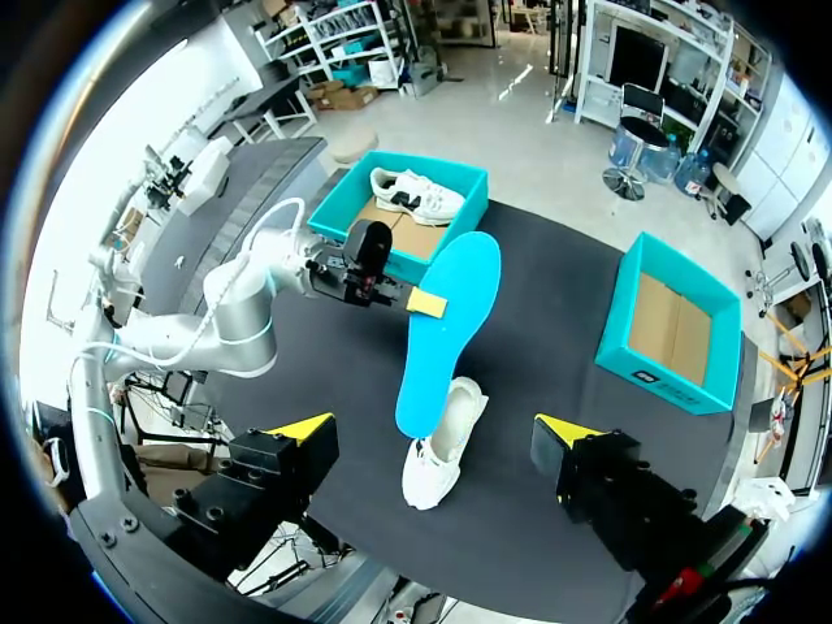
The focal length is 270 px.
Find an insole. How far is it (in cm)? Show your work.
Pixel: (463, 276)
Endpoints: (397, 424), (484, 232)
Apparent size = sqrt((484 - 397)^2 + (424 - 232)^2) = 211 px
Real size: about 25.4 cm
Distance = focal length * real size / apparent size = 270 * 25.4 / 211 = 32.5 cm
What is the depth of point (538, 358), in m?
0.56
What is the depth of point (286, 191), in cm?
103.1
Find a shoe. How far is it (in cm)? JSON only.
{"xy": [432, 464], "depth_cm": 41.2}
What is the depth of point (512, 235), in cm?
66.4
